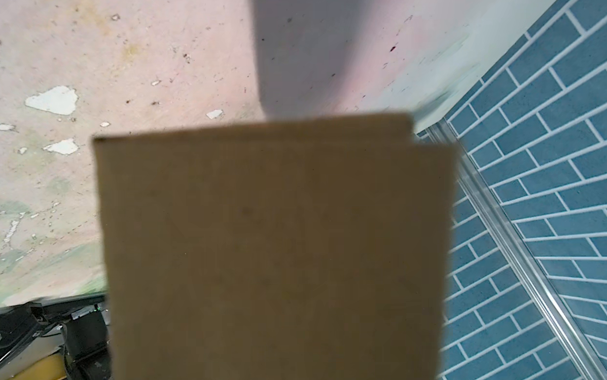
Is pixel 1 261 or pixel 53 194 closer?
pixel 53 194

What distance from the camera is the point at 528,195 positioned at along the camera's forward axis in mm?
700

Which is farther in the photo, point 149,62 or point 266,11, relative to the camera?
point 266,11

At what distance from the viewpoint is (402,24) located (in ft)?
0.899

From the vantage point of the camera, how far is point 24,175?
160 millimetres

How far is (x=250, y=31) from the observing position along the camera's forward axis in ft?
0.577

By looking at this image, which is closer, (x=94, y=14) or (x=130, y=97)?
(x=94, y=14)

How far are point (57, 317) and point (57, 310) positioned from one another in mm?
19

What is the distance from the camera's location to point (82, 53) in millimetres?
125

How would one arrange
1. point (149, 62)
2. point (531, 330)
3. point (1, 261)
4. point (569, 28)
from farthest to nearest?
point (531, 330) > point (569, 28) > point (1, 261) > point (149, 62)

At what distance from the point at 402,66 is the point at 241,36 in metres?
0.226

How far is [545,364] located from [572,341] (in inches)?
2.74

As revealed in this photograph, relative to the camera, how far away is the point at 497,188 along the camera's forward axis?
77.9cm

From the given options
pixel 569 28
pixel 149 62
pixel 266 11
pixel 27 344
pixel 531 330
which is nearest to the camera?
pixel 149 62

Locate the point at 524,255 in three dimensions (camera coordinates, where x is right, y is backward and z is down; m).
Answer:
(0.469, -0.786, 0.136)

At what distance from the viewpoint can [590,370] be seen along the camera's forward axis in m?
0.758

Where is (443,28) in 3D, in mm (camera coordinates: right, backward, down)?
(123, -332, -134)

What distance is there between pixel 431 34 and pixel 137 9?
27.1cm

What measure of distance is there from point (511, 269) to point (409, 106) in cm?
50.0

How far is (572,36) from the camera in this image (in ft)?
1.623

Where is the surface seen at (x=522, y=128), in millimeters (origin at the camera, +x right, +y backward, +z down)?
(367, -637, -94)

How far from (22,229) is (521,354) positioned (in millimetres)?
934

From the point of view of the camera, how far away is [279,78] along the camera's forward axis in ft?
0.766
